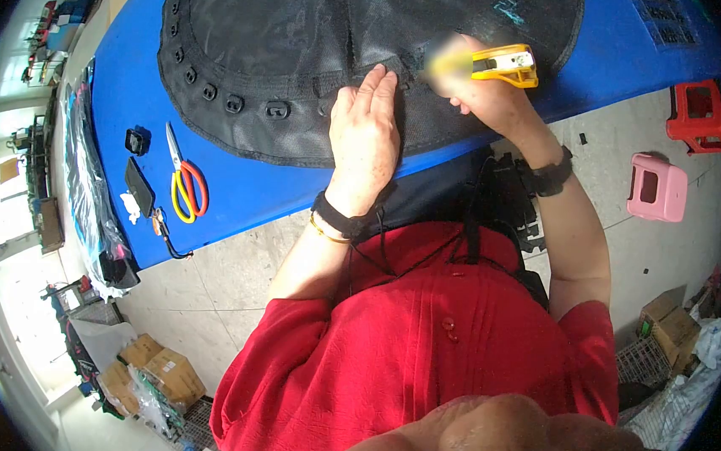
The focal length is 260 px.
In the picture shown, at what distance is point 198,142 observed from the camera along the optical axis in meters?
0.386

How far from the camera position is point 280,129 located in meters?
0.331

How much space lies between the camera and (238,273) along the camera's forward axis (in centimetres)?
142.4

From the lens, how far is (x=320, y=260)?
1.077ft

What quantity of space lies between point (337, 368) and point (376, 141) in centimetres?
22.0

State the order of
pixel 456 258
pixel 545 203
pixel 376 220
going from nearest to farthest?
pixel 545 203
pixel 456 258
pixel 376 220

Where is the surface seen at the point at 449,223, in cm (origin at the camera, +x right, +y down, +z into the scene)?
(13.8, -0.1, 38.9)

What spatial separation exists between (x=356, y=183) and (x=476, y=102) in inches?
6.18

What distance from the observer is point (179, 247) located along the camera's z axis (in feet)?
1.554

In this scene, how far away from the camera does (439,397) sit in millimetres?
165

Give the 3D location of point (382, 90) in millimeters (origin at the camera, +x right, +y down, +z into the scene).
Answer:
(25, -149, 261)

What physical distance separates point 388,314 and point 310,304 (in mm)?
149

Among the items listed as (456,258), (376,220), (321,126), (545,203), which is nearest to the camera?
(545,203)

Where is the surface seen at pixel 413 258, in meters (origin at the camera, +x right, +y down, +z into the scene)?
(0.079, 0.050, 0.378)

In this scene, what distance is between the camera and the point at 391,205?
419mm

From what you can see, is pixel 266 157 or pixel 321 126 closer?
pixel 321 126

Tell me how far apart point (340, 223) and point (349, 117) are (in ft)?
0.410

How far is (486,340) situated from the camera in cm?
20.1

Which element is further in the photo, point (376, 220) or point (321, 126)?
point (376, 220)

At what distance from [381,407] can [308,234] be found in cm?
22.8

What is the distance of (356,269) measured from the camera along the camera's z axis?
393 millimetres

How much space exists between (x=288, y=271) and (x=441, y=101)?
301 mm

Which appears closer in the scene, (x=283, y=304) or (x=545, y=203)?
(x=545, y=203)
